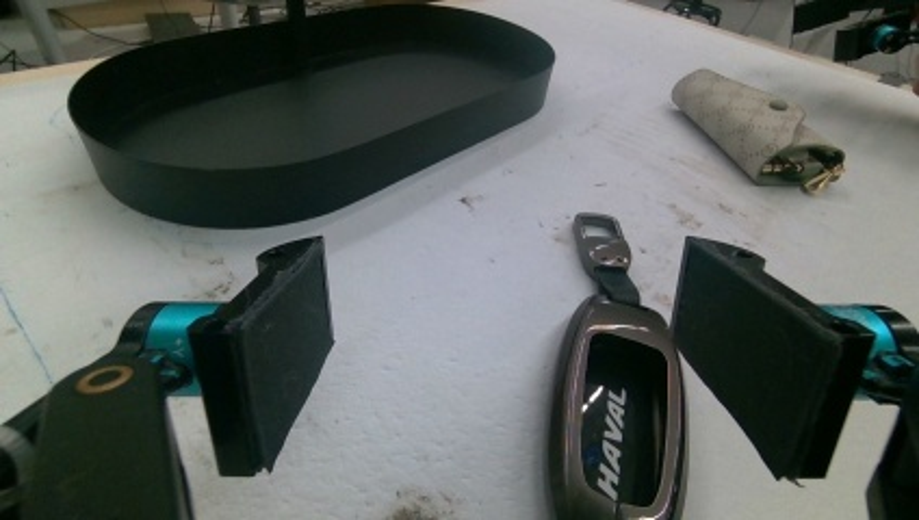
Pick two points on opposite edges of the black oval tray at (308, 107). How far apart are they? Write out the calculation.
Real span ≈ 24.6 cm
Opposite edges: (89, 156), (548, 77)
Apparent span = √((548 − 89)² + (156 − 77)²) = 466 px
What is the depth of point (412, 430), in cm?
14.3
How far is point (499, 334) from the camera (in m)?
0.174
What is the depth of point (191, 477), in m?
0.126
